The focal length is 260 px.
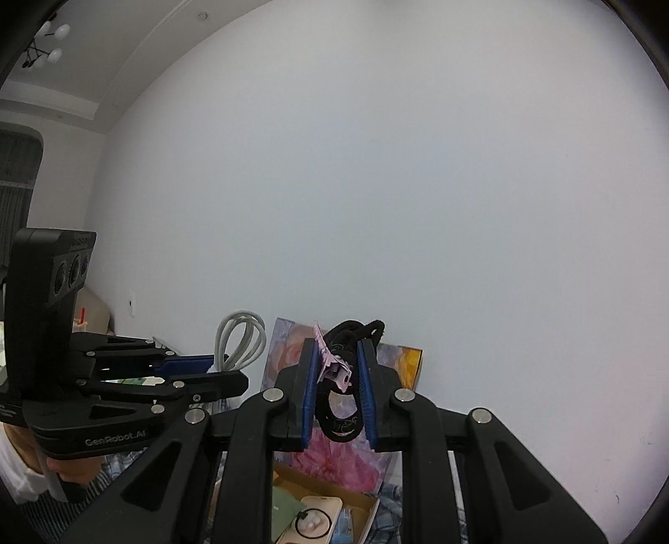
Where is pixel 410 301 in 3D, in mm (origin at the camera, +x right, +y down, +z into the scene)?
(130, 37, 418)

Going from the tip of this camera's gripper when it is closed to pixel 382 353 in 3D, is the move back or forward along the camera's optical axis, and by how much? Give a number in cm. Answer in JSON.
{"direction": "forward", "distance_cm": 27.9}

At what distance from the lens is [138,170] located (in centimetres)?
90.5

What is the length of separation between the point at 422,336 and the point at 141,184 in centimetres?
123.5

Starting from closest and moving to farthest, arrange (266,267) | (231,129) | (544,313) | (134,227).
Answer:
(544,313)
(266,267)
(231,129)
(134,227)

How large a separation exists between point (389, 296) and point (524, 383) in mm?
299

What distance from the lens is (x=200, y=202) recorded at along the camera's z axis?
2.167ft

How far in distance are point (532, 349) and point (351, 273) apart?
0.356 metres

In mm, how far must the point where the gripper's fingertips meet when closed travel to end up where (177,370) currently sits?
110

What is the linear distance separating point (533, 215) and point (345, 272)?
0.359m

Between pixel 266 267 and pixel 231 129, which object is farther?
pixel 231 129

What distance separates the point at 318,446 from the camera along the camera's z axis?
0.404 meters

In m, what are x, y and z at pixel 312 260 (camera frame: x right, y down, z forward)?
(-0.041, -0.035, 0.498)

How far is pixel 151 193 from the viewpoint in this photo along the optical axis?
0.810 metres

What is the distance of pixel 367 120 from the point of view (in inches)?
17.95

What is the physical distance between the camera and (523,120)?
0.321 m

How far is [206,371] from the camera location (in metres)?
0.155

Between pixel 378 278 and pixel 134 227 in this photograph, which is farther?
pixel 134 227

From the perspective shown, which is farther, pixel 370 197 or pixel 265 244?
pixel 265 244

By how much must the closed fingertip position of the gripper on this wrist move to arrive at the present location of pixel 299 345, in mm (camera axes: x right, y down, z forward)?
(-65, 90, 347)

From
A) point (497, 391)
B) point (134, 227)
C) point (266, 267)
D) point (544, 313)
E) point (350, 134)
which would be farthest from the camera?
point (134, 227)

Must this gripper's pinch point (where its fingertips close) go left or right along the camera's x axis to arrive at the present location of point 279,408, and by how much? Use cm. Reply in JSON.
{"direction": "left", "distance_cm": 1.8}

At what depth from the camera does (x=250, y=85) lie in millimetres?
607

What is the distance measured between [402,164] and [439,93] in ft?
0.630

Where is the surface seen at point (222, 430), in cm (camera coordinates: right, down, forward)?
(-3.4, 4.6, 6.3)

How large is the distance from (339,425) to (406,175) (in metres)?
0.429
